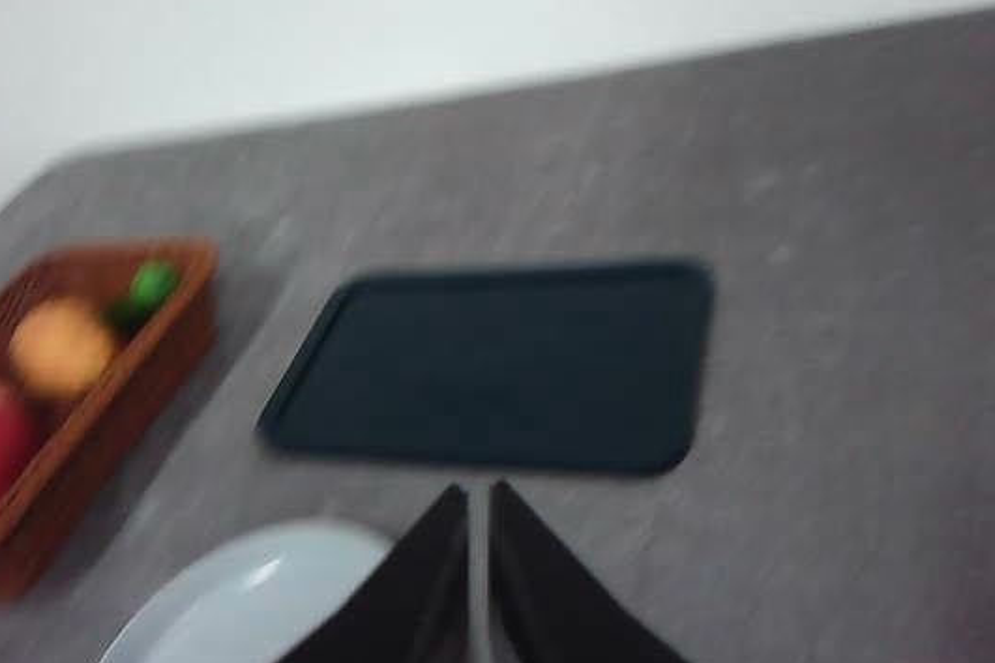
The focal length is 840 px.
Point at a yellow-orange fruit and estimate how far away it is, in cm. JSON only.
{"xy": [62, 347], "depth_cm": 56.6}
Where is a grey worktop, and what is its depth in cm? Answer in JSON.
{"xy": [872, 199], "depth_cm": 51.7}
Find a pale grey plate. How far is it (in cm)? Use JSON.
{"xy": [216, 630], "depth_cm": 43.0}
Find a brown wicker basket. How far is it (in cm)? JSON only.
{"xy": [141, 377], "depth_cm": 55.1}
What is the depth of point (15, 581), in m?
0.488
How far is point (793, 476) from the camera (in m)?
0.397
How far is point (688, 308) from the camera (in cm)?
49.1
